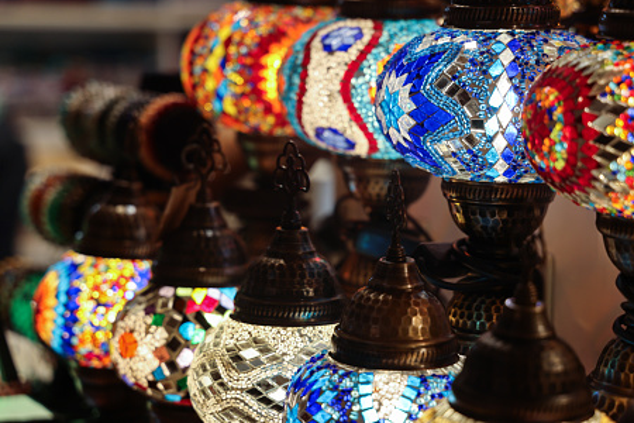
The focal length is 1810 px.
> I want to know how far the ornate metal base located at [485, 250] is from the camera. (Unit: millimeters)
1419 mm.
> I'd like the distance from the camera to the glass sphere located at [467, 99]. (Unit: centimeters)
128.9 cm.
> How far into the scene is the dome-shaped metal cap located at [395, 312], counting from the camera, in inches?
48.8 in.
